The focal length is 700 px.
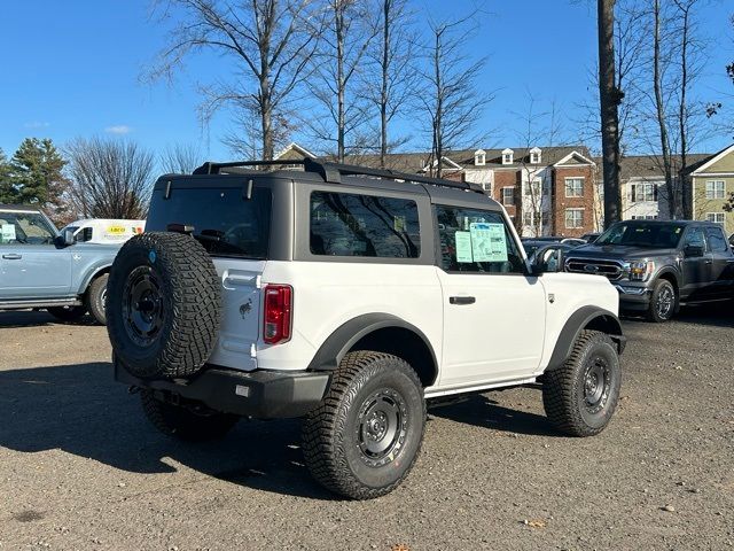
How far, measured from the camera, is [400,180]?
5.07m

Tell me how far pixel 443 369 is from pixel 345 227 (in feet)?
3.99

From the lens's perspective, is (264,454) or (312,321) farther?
(264,454)

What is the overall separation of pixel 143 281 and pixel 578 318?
3461 millimetres

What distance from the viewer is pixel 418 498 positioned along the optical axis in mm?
4305

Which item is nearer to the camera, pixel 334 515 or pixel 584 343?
pixel 334 515

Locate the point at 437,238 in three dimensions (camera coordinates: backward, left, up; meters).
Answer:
(-4.85, -0.49, 0.26)

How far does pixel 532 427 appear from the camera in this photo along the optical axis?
239 inches

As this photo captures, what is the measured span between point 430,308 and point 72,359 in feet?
19.7

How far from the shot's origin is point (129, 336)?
4312 millimetres

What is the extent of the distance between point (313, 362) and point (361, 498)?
92cm

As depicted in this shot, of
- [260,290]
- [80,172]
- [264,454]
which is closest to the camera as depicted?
[260,290]

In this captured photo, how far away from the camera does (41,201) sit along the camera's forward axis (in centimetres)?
5306

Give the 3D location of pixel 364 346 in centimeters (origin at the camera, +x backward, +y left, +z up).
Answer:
(-452, 2, -46)

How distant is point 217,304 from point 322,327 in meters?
0.62

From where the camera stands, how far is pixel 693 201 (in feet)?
172

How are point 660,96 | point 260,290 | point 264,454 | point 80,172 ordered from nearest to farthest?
point 260,290 < point 264,454 < point 660,96 < point 80,172

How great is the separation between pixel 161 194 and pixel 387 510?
261cm

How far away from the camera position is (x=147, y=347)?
4117mm

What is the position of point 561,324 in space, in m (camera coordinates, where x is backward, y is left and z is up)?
(-5.68, -1.58, -0.40)

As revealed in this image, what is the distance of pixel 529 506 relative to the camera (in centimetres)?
422

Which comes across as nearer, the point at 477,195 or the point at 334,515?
the point at 334,515

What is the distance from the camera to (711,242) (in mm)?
14031
